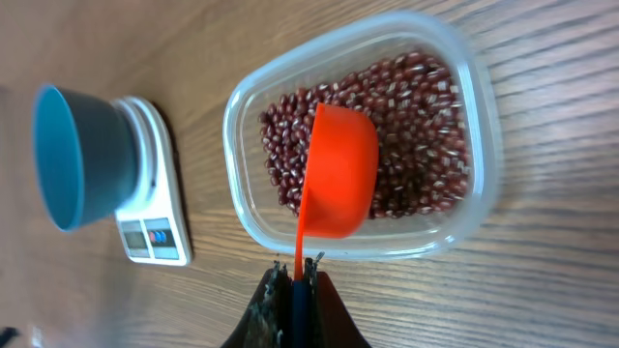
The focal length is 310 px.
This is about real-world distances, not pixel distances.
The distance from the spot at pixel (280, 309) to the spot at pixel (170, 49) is 0.391 m.
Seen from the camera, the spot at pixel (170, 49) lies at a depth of 0.378 m.
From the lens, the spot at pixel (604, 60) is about 0.153 m away.
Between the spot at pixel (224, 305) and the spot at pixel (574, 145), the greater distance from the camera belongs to the spot at pixel (224, 305).
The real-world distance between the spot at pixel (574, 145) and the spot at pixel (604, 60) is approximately 0.042 m.
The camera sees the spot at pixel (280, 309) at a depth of 0.070 m.
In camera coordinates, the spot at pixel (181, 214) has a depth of 0.376 m.
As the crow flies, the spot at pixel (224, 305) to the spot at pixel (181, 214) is 0.119 m.
